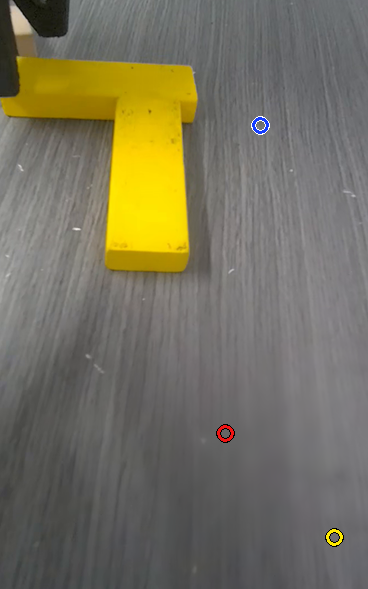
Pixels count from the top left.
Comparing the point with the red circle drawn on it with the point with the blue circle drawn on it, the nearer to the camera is the point with the red circle drawn on it.
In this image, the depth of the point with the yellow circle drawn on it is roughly 11.4 cm.
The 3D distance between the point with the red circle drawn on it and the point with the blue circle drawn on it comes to 16.2 cm.
